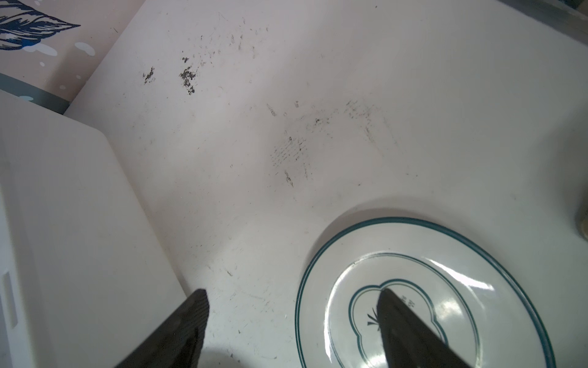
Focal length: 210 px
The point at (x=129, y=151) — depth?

336 mm

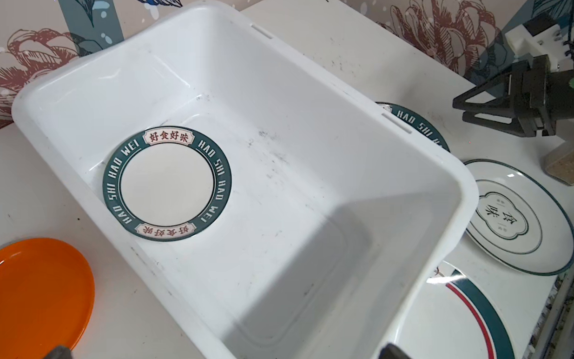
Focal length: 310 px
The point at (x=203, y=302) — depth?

372 mm

